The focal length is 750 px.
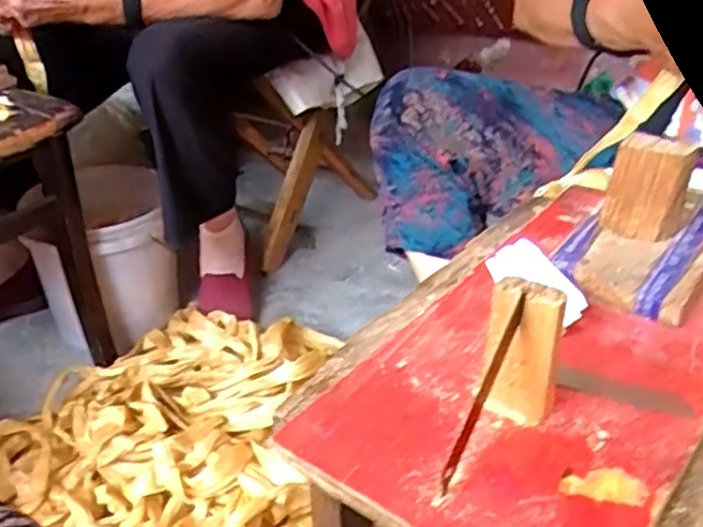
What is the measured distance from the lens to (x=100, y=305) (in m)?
1.082

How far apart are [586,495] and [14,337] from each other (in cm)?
105.7

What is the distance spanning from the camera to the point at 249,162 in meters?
1.646

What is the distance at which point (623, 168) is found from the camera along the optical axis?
1.586ft

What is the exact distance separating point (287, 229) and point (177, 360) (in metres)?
0.374

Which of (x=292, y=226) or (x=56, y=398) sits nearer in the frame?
(x=56, y=398)

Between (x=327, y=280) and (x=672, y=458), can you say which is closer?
(x=672, y=458)

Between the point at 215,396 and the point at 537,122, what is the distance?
0.533 meters

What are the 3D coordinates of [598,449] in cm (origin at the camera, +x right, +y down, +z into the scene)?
(12.0, 9.1, 37.3)

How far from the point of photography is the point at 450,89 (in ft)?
3.131

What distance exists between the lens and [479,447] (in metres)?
0.376

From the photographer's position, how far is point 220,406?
962mm

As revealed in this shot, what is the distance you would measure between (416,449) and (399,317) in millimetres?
131

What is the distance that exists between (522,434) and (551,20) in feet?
1.941

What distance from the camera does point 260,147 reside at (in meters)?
1.560

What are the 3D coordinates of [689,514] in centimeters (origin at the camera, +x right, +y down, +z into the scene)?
(15.5, 11.6, 35.4)

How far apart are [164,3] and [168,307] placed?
477mm

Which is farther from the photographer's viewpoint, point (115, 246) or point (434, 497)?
point (115, 246)

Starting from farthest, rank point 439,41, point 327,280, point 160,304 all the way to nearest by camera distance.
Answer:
point 439,41 → point 327,280 → point 160,304

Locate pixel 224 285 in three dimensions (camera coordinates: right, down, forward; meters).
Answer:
(-0.201, 0.035, 1.173)

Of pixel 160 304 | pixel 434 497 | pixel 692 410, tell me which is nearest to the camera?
pixel 434 497

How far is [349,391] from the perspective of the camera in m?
0.410

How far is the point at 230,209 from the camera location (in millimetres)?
1107
